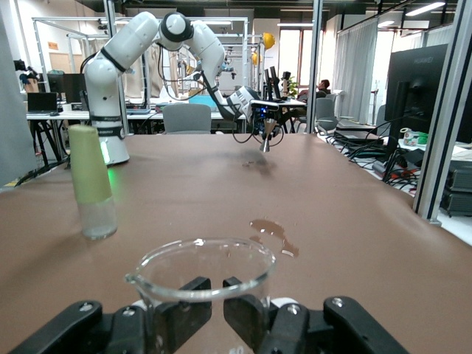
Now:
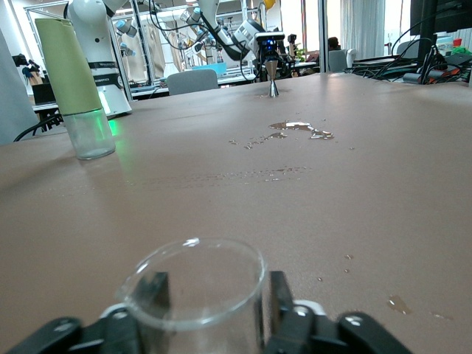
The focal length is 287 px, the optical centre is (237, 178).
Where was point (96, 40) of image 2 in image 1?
[104, 98]
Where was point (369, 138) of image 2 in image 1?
[325, 262]
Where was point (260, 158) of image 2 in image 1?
hidden
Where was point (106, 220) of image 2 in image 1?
hidden
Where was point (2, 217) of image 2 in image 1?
[27, 316]
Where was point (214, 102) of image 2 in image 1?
[206, 162]
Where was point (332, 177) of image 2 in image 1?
hidden
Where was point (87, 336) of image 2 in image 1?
on the gripper
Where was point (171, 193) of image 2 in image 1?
hidden
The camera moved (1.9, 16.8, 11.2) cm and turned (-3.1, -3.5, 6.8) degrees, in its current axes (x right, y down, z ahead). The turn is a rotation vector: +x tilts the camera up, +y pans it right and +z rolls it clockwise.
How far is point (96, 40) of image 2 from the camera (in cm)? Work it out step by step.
In image 1: (104, 98)
Lens distortion: small
With the camera's turn undone = (104, 98) rotated by (3.1, 3.5, -6.8) degrees = (114, 99)
Disparity in y = 99 - 40 = 59 px
Pixels from centre = 99 - 178 = -79 px
Depth = (focal length * move down - pixels from centre * move ahead) / disparity = (287 * 16.8 - (-79) * 11.2) / 59 = (4821.6 - (-884.8)) / 59 = 5706.4 / 59 = 96.7 cm
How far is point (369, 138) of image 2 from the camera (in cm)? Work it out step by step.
In image 1: (325, 262)
Lens distortion: small
With the camera's turn undone = (325, 262) rotated by (3.1, 3.5, -6.8) degrees = (352, 235)
Disparity in y = 235 - 138 = 97 px
Pixels from centre = 235 - 178 = 57 px
Depth = (focal length * move down - pixels from centre * move ahead) / disparity = (287 * 16.8 - 57 * 11.2) / 97 = (4821.6 - 638.4) / 97 = 4183.2 / 97 = 43.1 cm
